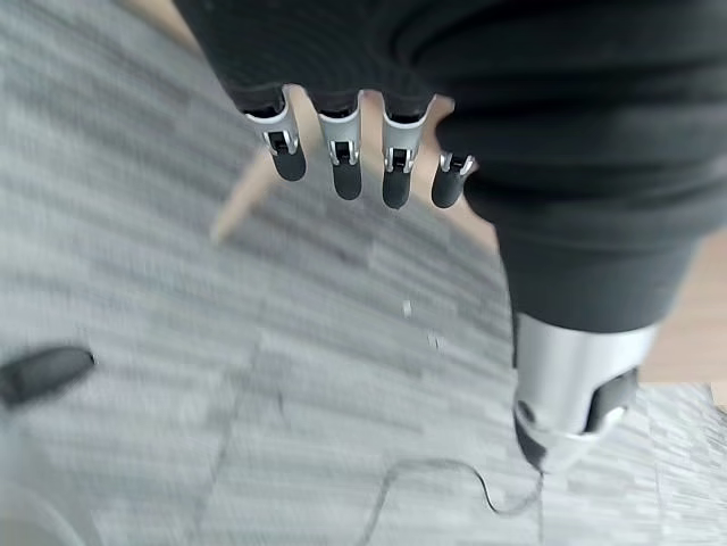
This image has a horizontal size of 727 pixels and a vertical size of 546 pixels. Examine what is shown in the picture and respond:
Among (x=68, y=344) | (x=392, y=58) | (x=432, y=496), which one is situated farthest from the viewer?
(x=432, y=496)

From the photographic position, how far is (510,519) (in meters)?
0.89

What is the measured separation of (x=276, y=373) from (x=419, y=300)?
0.39 m

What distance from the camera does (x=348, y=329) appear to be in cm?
70.9

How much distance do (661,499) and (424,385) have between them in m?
1.38

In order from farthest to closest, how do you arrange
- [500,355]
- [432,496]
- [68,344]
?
[500,355], [432,496], [68,344]

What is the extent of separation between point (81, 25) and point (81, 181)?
25.0 cm

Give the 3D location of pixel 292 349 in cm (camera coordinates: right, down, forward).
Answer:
(-14.2, 10.6, 63.0)

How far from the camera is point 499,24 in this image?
4.3 centimetres

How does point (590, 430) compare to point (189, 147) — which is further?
point (189, 147)

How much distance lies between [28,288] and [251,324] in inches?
11.00

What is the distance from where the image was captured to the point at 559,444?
0.07 metres

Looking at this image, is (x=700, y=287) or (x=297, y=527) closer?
(x=297, y=527)

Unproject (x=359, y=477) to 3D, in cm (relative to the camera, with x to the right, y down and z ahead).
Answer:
(-2.3, 34.9, 66.2)

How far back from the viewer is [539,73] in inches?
1.72

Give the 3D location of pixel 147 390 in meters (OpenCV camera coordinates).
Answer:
(-0.311, 0.139, 0.490)

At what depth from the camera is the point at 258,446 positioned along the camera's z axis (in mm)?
565

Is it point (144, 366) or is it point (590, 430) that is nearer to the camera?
point (590, 430)

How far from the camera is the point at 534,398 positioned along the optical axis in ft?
0.23

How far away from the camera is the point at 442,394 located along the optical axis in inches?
32.84

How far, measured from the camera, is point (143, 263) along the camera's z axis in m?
0.52

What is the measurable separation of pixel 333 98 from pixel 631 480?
67.82 inches

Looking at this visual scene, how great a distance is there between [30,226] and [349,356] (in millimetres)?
508
